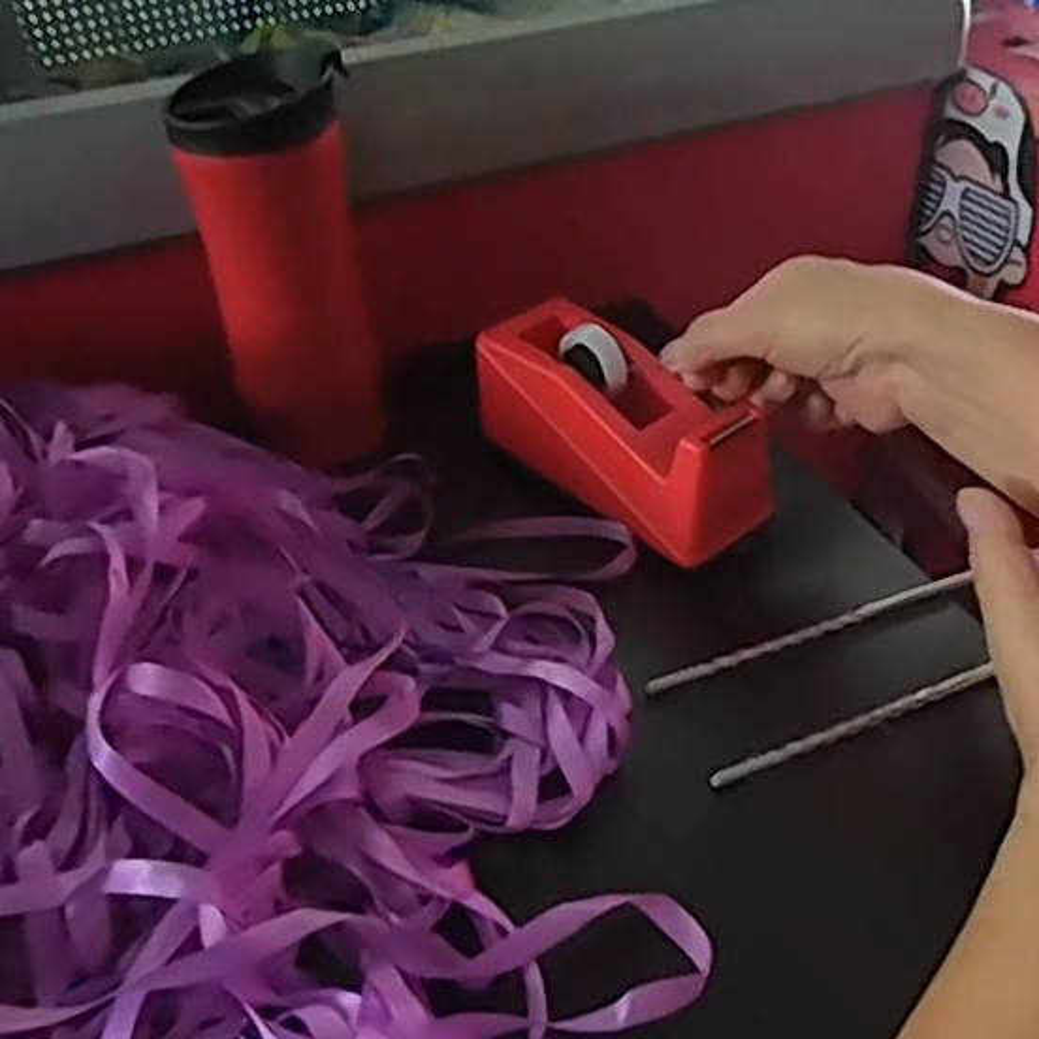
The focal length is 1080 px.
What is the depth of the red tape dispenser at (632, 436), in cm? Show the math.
Endpoints: (483, 331), (767, 519)
Physical span ≈ 16.2 cm
Span in the image = √((767 - 483)² + (519 - 331)²) = 341 px
Distance from the camera = focal length × physical span / span in the image = 1080 × 16.2 / 341 = 51.3 cm
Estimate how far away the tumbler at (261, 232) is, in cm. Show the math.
Endpoints: (260, 50), (311, 465)
Physical span ≈ 20.3 cm
Span in the image = √((311 - 260)² + (465 - 50)²) = 418 px
Distance from the camera = focal length × physical span / span in the image = 1080 × 20.3 / 418 = 52.4 cm
